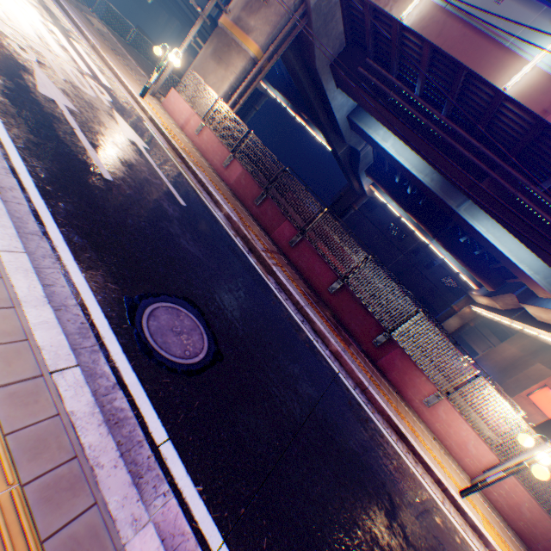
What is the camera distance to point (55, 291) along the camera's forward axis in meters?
3.01

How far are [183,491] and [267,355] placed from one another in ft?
9.23

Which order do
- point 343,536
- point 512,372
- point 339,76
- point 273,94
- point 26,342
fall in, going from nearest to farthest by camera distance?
point 26,342 → point 343,536 → point 339,76 → point 512,372 → point 273,94

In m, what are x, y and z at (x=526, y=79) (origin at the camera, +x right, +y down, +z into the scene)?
(8.60, -6.72, 9.45)

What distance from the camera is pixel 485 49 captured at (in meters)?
9.93

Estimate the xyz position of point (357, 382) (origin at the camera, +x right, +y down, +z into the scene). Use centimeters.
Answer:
(222, 290, 744)

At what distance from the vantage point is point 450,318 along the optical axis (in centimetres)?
3562

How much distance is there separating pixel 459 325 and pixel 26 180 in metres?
42.1

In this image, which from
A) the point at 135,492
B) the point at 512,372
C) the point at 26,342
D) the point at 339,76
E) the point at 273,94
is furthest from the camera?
the point at 273,94

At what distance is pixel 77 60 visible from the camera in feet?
31.0

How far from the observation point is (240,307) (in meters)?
5.77

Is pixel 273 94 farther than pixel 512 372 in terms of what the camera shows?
Yes

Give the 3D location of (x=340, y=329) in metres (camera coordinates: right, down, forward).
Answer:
(2.18, 1.81, 9.26)

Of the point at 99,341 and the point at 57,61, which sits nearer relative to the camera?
the point at 99,341

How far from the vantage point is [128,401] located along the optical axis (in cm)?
277

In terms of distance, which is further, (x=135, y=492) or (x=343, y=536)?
(x=343, y=536)

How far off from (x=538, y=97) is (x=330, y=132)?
16.1 meters

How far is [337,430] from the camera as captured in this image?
5.20m

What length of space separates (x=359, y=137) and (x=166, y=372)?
86.8 ft

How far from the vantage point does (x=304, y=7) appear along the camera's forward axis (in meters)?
12.6

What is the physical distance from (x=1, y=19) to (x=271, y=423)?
11747mm

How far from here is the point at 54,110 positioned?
585cm

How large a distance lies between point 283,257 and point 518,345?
3225 cm
